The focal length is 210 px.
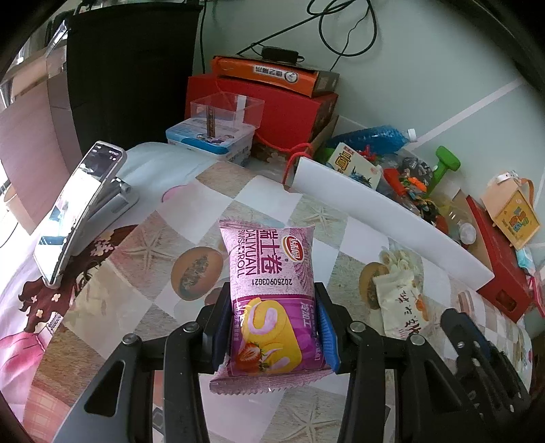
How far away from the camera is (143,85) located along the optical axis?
0.912 feet

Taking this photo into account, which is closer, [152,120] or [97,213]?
[97,213]

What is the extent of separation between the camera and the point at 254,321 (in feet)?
0.288

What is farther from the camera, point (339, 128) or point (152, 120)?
point (339, 128)

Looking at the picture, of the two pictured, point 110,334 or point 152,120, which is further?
point 152,120

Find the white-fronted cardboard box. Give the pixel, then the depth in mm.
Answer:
[385,218], 257 mm

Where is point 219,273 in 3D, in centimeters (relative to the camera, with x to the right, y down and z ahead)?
(-4.6, 3.4, 17.8)

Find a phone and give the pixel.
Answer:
[75, 211]

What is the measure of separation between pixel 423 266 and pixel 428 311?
0.205 feet

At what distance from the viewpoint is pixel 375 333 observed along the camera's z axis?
71 mm

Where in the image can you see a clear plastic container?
(228, 109)

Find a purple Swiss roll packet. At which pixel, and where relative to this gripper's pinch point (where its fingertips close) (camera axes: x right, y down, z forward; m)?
[271,290], offset (0.000, -0.009, -0.035)

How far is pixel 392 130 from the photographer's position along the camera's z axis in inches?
14.34

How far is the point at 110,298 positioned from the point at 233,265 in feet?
0.383

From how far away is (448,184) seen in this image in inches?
16.20

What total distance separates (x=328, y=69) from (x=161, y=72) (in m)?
0.386

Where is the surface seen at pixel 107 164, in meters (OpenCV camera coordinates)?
(-0.168, -0.072, 0.157)

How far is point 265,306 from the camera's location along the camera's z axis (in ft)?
0.299

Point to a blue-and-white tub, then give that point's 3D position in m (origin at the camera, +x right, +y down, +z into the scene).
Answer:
[211, 140], at (-0.099, -0.155, 0.312)

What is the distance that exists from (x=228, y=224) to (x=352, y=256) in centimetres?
14.5

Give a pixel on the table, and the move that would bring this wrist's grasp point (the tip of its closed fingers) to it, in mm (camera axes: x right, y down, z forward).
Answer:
(112,307), offset (-128, 24, -4)

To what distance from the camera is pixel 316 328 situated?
0.300 ft

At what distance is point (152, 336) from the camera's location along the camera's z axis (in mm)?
131
